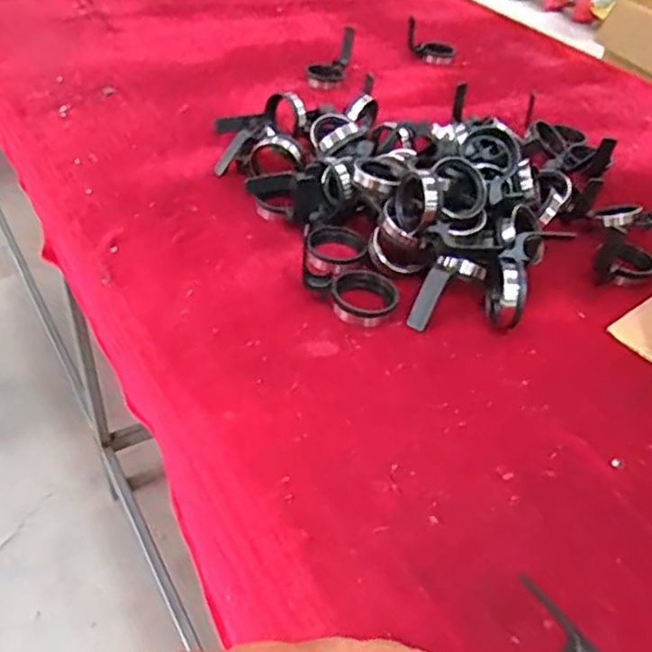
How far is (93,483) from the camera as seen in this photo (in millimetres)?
1203

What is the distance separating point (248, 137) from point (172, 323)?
33.2cm

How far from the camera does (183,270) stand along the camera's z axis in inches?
27.09

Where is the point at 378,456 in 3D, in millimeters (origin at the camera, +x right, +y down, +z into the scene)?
(45, 110, 541)

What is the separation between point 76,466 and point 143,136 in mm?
665

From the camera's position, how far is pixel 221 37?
1.257 m

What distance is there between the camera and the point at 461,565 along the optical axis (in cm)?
47.3

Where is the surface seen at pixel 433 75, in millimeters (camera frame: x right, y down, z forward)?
(212, -494, 1258)

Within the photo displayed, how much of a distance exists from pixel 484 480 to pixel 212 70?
2.931 feet

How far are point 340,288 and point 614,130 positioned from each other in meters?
0.740

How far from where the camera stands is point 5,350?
144.8 centimetres

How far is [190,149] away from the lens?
2.901 ft

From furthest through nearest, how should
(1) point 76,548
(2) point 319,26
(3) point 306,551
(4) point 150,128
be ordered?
(2) point 319,26 > (1) point 76,548 > (4) point 150,128 > (3) point 306,551

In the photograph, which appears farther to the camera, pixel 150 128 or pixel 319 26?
pixel 319 26

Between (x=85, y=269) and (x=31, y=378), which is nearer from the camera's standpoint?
(x=85, y=269)

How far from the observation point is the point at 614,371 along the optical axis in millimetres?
649

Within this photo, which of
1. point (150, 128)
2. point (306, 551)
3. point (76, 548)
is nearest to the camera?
point (306, 551)

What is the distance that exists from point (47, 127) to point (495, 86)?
86.2cm

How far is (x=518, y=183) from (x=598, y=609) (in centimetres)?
48.6

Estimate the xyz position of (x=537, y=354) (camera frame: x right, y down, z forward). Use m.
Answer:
(0.216, 0.029, 0.655)

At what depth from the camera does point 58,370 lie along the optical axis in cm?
138.3

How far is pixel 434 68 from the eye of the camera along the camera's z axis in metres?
1.272

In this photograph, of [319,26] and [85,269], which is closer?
[85,269]
